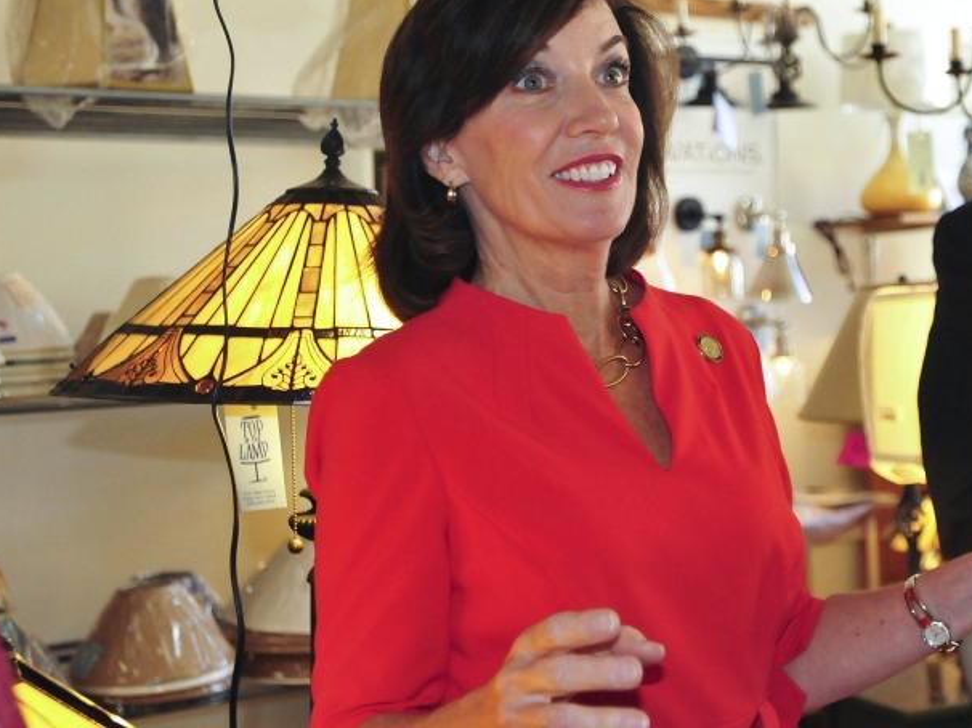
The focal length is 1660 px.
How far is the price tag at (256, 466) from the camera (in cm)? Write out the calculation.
Opposite edges: (250, 405), (265, 511)
Actual span ≈ 12.0 cm
Apparent span = √((265 − 250)² + (511 − 405)²) = 107 px
Depth = focal length × actual span / apparent span = 1660 × 12.0 / 107 = 186.2 cm
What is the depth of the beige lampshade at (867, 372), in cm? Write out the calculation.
Opposite edges: (899, 283), (887, 482)
Actual span ≈ 38.7 cm
Apparent span = √((899 − 887)² + (482 − 283)²) = 199 px
Depth = focal length × actual span / apparent span = 1660 × 38.7 / 199 = 322.8 cm
